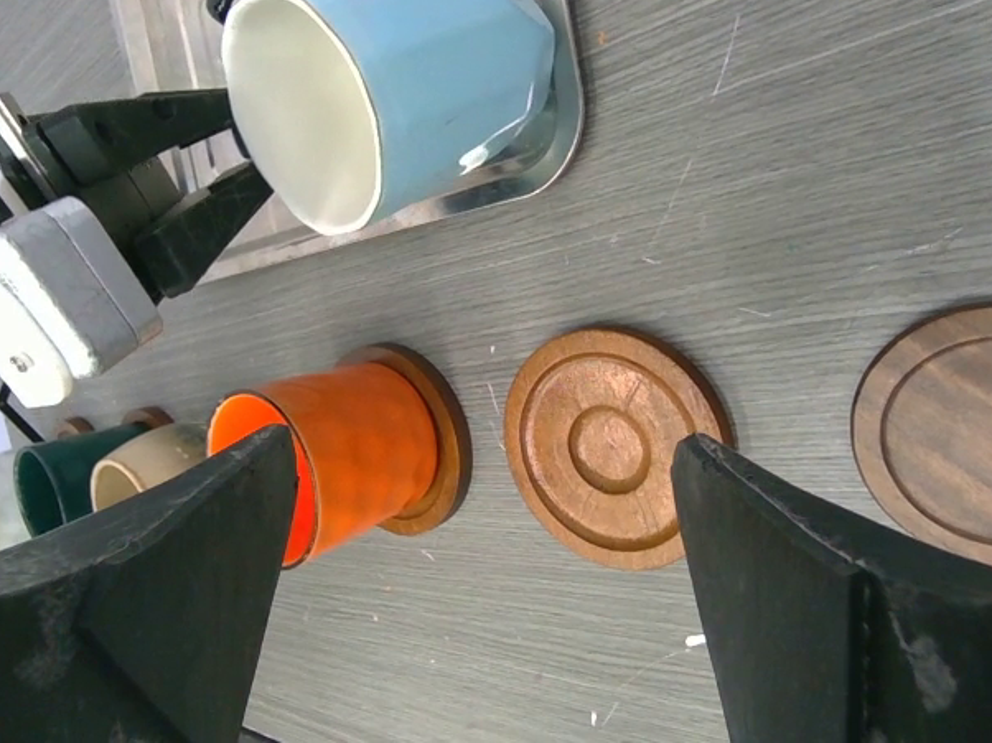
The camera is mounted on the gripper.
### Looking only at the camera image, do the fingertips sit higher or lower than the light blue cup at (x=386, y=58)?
lower

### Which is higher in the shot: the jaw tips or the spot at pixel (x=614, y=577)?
the jaw tips

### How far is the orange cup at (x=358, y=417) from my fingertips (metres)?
0.199 m

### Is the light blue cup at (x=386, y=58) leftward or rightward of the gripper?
left

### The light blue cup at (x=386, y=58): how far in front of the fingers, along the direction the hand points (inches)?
5.3 in

